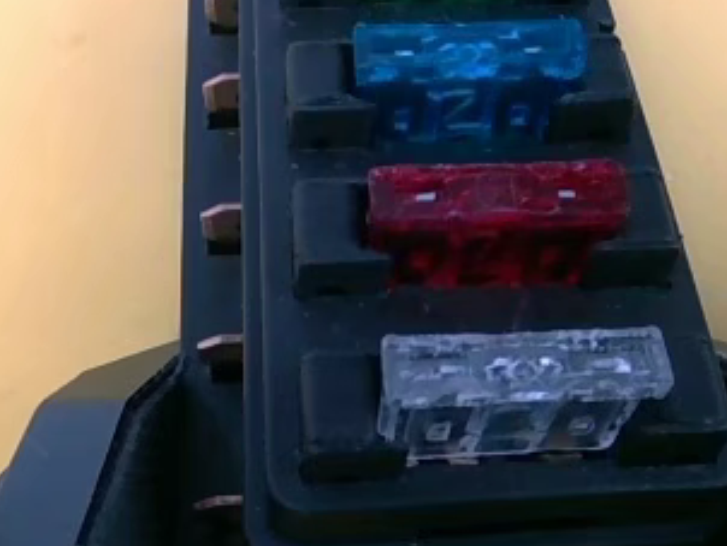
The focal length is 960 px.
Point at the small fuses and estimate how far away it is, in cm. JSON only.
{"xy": [468, 80], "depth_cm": 9.0}
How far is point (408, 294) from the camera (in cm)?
8.3
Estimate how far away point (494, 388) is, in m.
0.070
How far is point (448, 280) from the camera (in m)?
0.084
